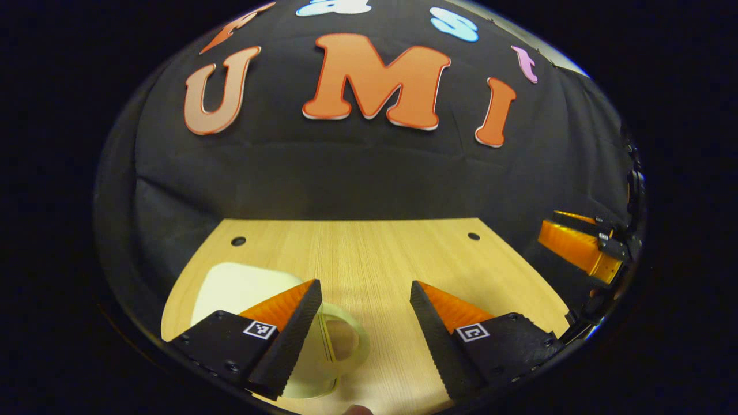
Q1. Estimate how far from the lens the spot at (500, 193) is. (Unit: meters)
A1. 0.634 meters

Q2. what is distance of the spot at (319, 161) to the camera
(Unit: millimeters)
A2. 509 millimeters

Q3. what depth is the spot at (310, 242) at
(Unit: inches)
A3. 22.2 inches

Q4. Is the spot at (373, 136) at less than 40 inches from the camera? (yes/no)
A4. yes

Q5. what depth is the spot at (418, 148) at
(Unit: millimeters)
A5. 497 millimeters

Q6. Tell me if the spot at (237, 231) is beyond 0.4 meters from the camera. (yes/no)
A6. yes

